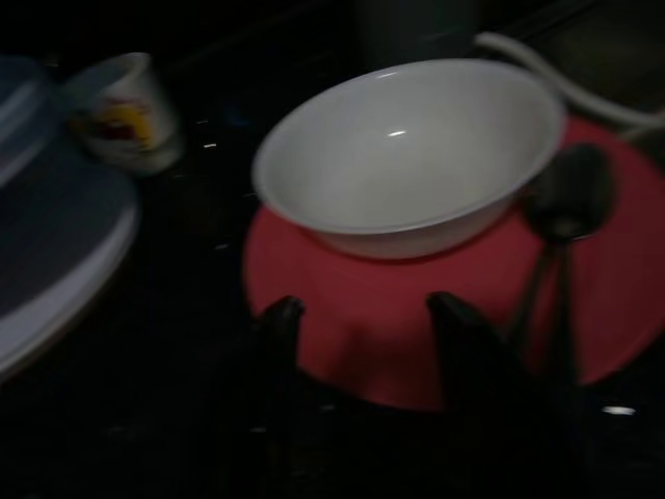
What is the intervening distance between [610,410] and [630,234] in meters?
0.085

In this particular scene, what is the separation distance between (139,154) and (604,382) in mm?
354

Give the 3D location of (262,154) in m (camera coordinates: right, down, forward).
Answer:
(-0.044, -0.052, 0.246)

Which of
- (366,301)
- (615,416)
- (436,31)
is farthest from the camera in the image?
(436,31)

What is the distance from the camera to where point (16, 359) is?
244mm

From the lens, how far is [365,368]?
0.184 metres

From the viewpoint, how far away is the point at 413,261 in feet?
0.738

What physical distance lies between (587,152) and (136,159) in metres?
0.331

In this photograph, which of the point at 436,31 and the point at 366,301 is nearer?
the point at 366,301

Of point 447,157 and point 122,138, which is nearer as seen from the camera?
point 447,157

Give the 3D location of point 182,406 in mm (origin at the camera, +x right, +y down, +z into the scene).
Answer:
(-77, 81, 208)

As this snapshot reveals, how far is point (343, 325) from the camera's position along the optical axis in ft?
0.676

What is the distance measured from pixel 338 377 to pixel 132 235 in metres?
0.197

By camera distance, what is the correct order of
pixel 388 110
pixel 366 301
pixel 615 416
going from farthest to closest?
1. pixel 388 110
2. pixel 366 301
3. pixel 615 416

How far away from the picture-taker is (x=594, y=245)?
20.2cm

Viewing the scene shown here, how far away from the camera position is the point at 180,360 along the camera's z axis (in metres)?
0.228

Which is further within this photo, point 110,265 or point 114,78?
point 114,78

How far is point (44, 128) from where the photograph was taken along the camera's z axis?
0.233m

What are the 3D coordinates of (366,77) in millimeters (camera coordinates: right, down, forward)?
(18, -108, 273)

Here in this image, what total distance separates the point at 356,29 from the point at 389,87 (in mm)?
173

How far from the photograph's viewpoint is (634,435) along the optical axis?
0.503 ft

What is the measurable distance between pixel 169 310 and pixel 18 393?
0.312ft

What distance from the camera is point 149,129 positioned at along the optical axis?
13.45 inches
